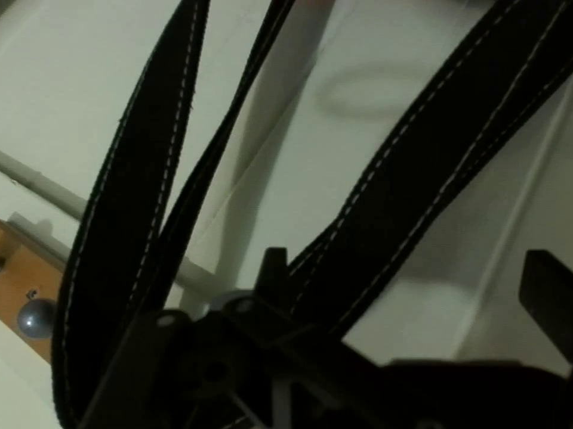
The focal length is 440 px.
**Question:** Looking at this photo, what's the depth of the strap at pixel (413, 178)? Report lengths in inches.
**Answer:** 6.3

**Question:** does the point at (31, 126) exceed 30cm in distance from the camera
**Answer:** Yes.

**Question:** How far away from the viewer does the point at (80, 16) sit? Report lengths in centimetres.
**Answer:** 42.9

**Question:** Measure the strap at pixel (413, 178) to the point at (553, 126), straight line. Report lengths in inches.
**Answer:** 5.2

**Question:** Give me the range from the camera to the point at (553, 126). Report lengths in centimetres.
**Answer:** 23.6

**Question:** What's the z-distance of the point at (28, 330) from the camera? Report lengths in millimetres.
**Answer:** 217

